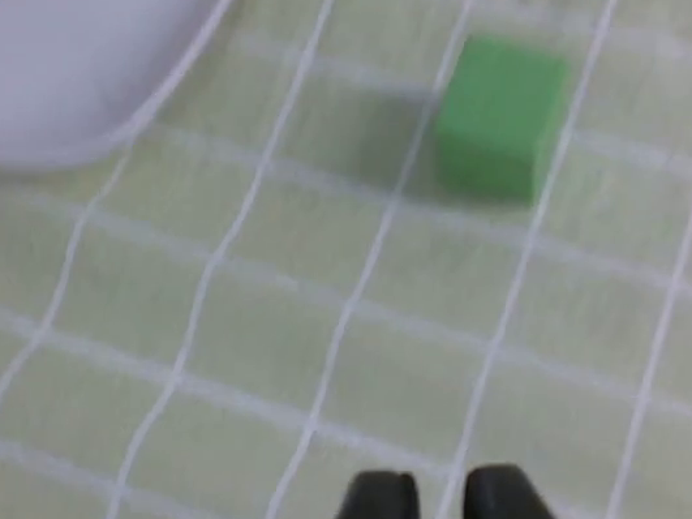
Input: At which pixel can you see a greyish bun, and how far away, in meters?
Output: I can't see the greyish bun here.
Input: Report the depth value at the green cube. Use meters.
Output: 0.366 m
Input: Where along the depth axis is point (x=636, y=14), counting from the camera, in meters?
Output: 0.413 m
